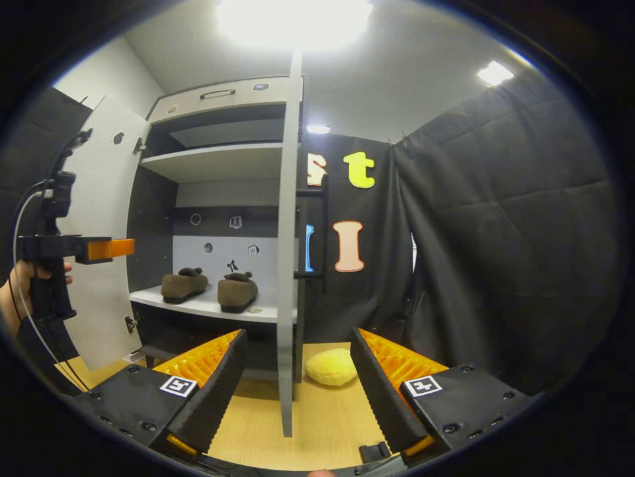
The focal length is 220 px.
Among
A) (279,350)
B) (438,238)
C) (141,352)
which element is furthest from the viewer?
(438,238)

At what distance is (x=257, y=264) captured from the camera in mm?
700

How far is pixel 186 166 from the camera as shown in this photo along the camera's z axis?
0.53m

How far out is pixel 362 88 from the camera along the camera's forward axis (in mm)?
1148

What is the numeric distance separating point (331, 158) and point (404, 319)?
1.15 m

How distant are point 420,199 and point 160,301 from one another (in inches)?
48.02

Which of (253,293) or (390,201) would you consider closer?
(253,293)

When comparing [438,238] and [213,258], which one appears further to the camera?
[438,238]

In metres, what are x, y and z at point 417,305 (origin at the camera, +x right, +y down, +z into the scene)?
(0.548, 0.400, 1.000)

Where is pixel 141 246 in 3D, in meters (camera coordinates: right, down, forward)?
(-0.534, 0.025, 0.478)

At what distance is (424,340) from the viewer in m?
0.85

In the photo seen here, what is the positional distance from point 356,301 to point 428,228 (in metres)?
0.60

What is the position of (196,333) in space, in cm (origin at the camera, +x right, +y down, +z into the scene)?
(-41.2, 37.4, 57.6)

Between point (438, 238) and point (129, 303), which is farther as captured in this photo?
point (438, 238)

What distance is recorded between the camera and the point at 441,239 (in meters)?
0.87

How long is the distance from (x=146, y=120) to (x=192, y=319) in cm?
83.7

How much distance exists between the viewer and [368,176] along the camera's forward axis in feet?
4.03

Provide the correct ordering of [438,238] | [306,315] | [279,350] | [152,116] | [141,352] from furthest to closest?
1. [306,315]
2. [438,238]
3. [152,116]
4. [141,352]
5. [279,350]

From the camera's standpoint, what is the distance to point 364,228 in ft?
3.89

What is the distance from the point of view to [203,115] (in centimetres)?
46.9

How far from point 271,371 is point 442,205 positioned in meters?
0.99

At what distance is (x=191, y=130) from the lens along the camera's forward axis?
54.3 centimetres

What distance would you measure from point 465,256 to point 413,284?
1.352 ft
